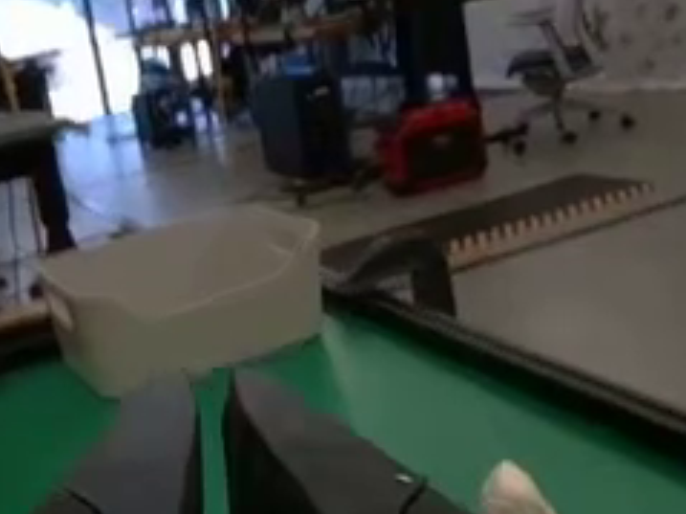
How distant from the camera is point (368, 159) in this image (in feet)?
16.03

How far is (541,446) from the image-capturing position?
1.723 ft

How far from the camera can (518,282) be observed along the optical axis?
3.19 meters

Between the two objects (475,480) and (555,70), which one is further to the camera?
(555,70)

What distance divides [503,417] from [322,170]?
4357mm

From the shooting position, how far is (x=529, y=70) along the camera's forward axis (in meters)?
5.32

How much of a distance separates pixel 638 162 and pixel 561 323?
69.70 inches

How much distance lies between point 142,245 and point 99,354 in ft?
0.52

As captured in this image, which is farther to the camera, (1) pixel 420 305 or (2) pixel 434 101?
(2) pixel 434 101

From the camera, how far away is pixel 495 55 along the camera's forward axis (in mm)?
5420

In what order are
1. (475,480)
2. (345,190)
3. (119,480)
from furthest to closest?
(345,190), (475,480), (119,480)

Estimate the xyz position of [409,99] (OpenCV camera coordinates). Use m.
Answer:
(0.310, -0.803, 4.933)

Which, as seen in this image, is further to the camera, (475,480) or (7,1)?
(7,1)

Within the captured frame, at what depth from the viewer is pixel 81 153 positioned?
5.35 meters

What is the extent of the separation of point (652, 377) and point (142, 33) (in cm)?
352.5

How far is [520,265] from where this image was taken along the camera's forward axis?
3.34 metres

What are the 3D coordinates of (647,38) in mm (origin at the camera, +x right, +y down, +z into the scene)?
(1503, -1117, 5208)

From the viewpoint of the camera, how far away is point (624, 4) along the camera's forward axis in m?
5.22

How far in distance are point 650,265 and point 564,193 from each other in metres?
0.93

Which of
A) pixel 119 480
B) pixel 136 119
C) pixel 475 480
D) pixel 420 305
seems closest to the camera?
pixel 119 480

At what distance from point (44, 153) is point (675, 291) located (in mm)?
2265

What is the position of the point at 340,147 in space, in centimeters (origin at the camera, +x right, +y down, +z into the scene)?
(-3.3, -55.8, 489.8)

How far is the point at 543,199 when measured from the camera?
4.03 meters
